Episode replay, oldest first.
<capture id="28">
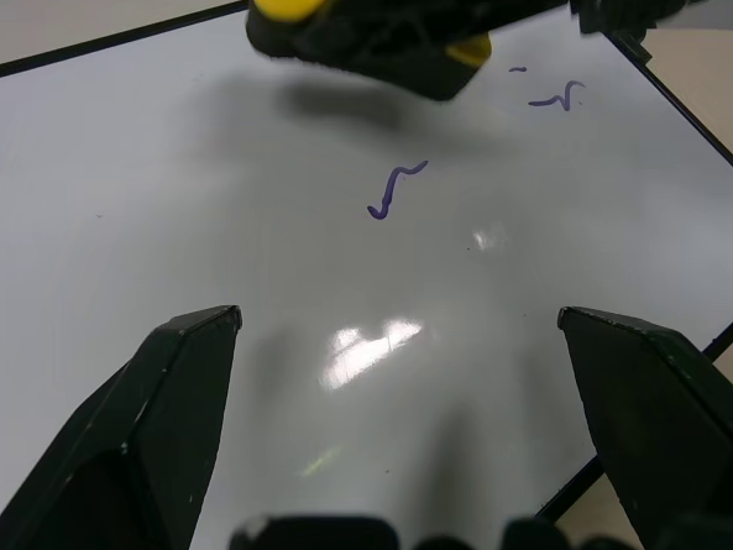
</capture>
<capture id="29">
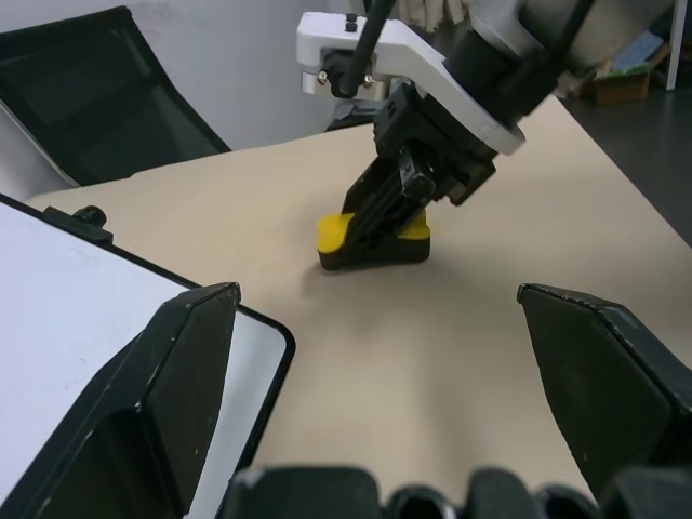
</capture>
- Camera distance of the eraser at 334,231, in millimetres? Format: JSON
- {"value_mm": 280}
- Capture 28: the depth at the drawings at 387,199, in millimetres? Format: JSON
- {"value_mm": 171}
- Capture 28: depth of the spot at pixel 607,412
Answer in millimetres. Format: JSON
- {"value_mm": 86}
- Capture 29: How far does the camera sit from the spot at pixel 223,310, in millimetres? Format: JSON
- {"value_mm": 90}
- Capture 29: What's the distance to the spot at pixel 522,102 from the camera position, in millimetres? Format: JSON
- {"value_mm": 194}
